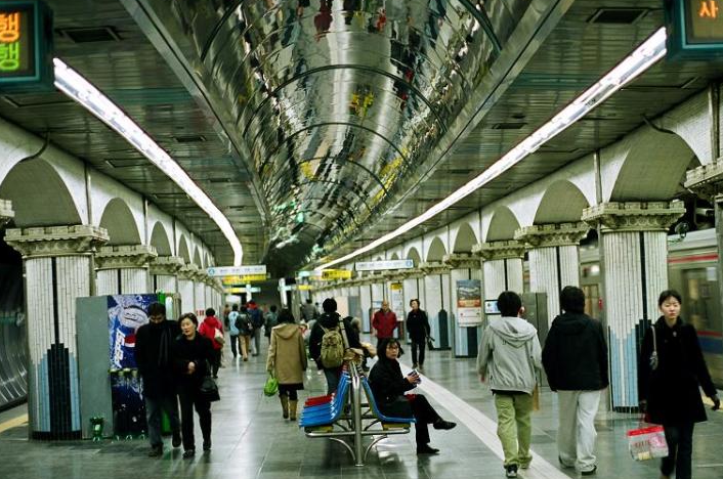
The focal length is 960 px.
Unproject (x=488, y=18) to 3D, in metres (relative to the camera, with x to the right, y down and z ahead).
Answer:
(1.34, -2.32, 10.11)

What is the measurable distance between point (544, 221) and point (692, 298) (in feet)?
10.2

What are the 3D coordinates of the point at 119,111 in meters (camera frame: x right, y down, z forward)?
(-2.40, -1.28, 9.58)

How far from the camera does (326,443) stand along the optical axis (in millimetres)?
10807

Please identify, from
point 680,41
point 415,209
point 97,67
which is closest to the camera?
point 680,41

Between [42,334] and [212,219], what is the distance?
10.0 meters

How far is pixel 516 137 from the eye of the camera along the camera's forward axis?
12273 millimetres

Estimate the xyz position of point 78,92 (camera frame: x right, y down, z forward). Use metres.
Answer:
(-2.51, -1.30, 8.55)

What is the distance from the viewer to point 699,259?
16.9 metres

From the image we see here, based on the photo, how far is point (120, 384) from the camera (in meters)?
12.1

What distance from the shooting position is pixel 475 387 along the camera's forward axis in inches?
680

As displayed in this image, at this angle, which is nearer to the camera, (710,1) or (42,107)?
(710,1)

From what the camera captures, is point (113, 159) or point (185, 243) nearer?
point (113, 159)

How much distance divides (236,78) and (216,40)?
216cm

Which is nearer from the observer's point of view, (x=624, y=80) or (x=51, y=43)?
(x=51, y=43)

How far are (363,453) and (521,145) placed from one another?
5277 mm

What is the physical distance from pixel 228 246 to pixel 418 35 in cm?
2239

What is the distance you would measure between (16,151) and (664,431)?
7.21 meters

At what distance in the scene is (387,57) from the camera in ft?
46.7

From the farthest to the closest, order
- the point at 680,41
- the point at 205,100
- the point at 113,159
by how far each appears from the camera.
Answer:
the point at 113,159
the point at 205,100
the point at 680,41

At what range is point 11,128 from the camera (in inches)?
407

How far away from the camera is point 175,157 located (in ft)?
41.5

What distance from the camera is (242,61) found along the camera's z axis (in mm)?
12312
